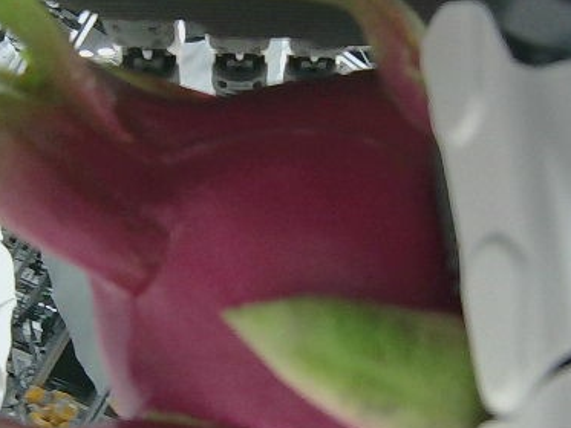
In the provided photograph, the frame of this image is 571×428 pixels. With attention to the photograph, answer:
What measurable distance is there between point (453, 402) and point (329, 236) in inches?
0.99

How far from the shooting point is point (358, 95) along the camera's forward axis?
99mm

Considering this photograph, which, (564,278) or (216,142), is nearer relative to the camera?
(564,278)

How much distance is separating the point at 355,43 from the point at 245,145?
2.4 cm

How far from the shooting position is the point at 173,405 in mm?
102

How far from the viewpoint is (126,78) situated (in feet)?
0.332

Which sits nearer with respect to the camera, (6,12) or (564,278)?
(564,278)

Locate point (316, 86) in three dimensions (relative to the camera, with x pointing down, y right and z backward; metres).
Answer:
(-0.018, 0.004, -0.102)

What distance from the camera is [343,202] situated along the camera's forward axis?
3.66 inches

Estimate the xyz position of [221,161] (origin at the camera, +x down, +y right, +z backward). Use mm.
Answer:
(-7, -9, -97)

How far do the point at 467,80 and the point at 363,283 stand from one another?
0.097ft

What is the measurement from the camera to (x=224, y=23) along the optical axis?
0.337 ft

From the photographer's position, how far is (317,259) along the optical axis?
92 millimetres

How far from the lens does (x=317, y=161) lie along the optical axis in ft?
0.312

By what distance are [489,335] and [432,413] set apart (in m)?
0.016

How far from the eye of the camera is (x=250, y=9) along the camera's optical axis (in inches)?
3.86

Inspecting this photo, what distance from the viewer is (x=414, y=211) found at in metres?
0.093

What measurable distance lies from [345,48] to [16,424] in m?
0.076

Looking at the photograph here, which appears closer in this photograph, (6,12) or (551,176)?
(551,176)

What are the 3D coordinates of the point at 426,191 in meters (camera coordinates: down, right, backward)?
(-0.003, 0.019, -0.095)
